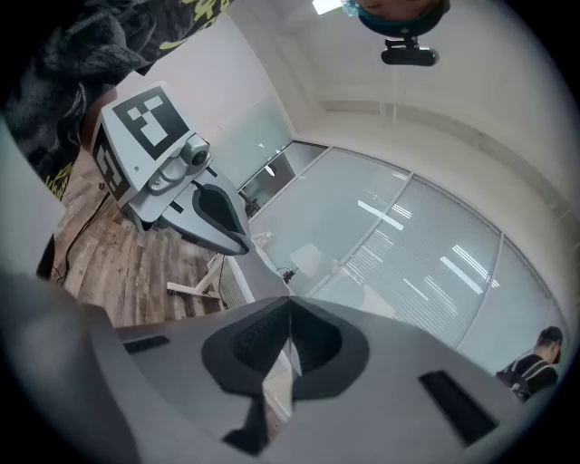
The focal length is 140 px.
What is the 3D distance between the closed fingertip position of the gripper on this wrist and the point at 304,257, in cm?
67.3

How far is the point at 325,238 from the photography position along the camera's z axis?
104.4cm

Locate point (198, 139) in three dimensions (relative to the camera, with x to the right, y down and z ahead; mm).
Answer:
(-94, -94, 109)

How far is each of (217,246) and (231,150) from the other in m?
2.093

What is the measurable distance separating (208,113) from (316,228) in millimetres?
1978

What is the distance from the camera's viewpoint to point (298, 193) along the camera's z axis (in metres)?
1.373

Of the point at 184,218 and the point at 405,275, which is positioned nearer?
the point at 184,218

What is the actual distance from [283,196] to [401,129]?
5.236 ft

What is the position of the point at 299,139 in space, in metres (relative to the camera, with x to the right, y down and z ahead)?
(0.144, -1.430, 1.895)

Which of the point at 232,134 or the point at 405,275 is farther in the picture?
the point at 232,134

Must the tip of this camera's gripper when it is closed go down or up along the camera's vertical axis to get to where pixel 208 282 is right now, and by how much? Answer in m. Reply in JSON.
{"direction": "down", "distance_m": 0.360}

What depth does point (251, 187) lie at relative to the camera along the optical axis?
210.2 cm

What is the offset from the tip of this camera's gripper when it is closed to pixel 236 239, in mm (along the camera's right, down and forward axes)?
(-56, -43, 49)

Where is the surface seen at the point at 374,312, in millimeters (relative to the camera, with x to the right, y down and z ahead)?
(515, 495, 687)

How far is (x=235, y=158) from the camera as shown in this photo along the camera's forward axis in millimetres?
1786

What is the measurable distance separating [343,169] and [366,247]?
0.831 m

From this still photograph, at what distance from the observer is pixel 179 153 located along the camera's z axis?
105mm

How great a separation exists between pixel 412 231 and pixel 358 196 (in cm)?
50.1

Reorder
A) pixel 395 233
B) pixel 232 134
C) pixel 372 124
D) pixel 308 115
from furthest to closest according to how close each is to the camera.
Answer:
pixel 308 115
pixel 232 134
pixel 372 124
pixel 395 233

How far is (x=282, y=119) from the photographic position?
177.1 cm

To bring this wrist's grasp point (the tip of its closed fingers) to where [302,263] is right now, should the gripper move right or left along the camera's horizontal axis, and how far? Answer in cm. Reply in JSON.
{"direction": "right", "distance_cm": 7.5}

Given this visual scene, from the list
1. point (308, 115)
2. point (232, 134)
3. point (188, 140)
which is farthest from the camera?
point (308, 115)

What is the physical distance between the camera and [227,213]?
162 millimetres

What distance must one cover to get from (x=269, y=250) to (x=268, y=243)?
8.2 centimetres

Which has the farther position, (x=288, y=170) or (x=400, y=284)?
(x=288, y=170)

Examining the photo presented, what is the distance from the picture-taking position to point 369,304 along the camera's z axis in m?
0.724

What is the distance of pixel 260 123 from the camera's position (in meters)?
1.678
